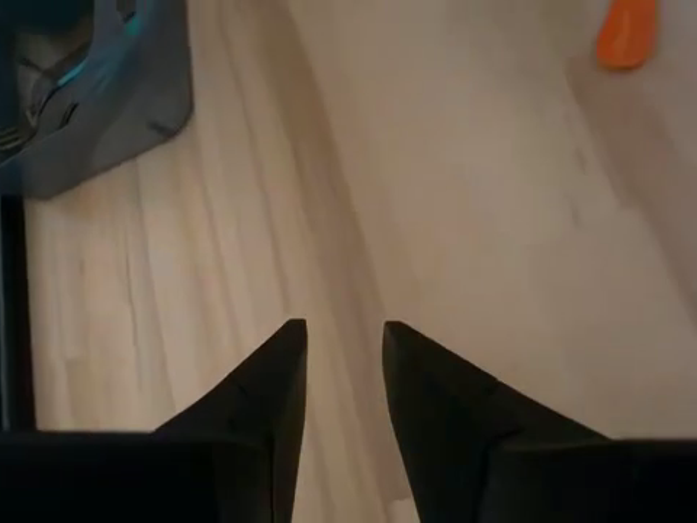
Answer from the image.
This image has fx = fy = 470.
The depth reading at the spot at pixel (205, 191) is 28.8 centimeters.
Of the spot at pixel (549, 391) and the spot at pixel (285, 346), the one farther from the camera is the spot at pixel (549, 391).
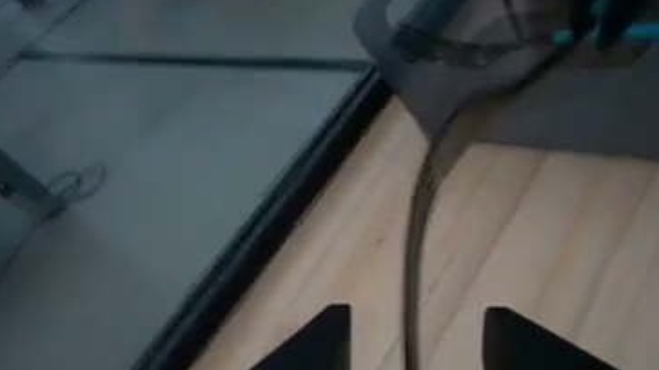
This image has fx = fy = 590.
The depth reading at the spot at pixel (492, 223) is 29.6 centimeters.
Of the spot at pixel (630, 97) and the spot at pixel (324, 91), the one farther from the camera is the spot at pixel (324, 91).
